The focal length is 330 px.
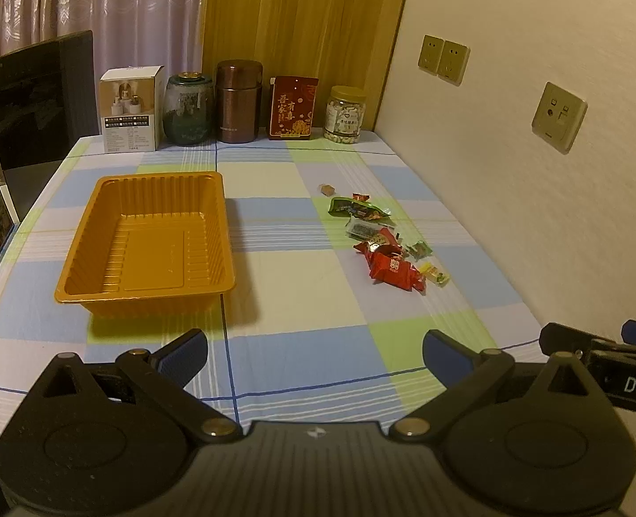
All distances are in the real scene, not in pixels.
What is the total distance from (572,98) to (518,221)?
235 mm

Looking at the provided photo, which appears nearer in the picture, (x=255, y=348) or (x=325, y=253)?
(x=255, y=348)

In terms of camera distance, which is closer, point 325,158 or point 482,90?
point 482,90

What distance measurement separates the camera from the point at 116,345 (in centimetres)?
32.2

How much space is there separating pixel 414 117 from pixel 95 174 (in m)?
0.753

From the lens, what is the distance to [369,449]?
55 millimetres

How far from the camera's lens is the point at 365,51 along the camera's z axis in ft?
2.509

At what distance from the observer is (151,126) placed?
628 mm

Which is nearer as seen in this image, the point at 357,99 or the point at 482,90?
the point at 482,90

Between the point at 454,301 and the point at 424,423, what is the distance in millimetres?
444

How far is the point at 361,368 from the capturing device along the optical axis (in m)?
0.362

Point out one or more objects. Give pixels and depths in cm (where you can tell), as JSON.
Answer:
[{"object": "glass jar", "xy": [190, 109]}, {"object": "red packet", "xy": [395, 273], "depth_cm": 46.0}, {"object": "red box", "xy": [292, 107], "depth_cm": 73.9}, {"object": "empty orange plastic tray", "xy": [148, 237], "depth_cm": 46.4}, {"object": "green packet", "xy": [356, 206], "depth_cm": 57.0}, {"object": "white box", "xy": [132, 111], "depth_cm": 58.9}]

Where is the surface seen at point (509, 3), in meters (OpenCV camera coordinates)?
(0.351, -0.459, 0.386)

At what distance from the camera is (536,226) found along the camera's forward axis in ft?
1.490

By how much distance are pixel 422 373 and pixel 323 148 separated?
1.995ft

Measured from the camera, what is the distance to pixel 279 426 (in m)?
0.061

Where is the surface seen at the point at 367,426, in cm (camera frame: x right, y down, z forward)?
(1.0, 3.5, 6.1)

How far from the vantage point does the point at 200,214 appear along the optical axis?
534mm
